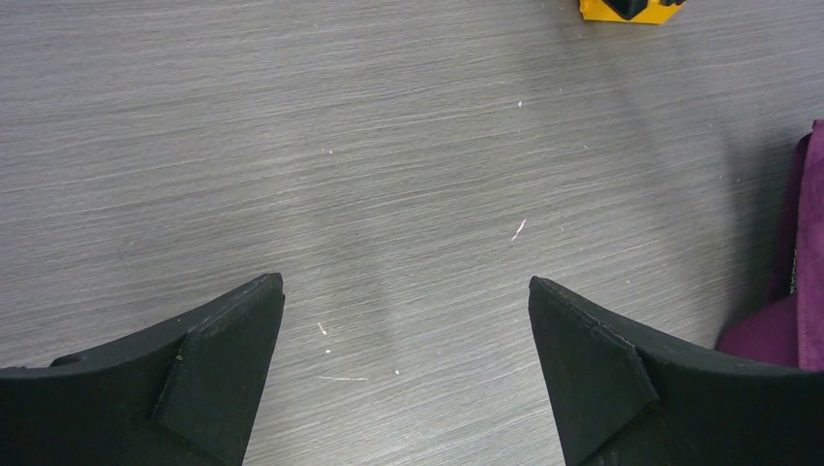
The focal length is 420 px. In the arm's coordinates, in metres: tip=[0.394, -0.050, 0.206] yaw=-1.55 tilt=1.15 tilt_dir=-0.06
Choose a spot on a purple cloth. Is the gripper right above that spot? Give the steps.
Purple cloth: pixel (776, 337)
Going straight down, the gripper lands at: (364, 322)
Offset right in the picture ≈ 0.337 m
Offset up in the picture ≈ -0.012 m
Picture right, in the arm's axes = (cos(yaw), sin(yaw)) = (cos(-1.55), sin(-1.55)) = (0.021, -1.000)
Picture up, in the arm's axes = (-sin(yaw), cos(yaw)) = (1.000, 0.021)
Move = offset right × picture right + offset up × picture up = 0.337 × (0.021, -1.000) + (-0.012) × (1.000, 0.021) = (-0.005, -0.337) m
New position = tip + move = (0.394, -0.050) + (-0.005, -0.337) = (0.389, -0.387) m
Length of the move = √((-0.005)² + (-0.337)²) = 0.337 m
Lined up (within 0.02 m)? 0.337 ≥ 0.02, so no
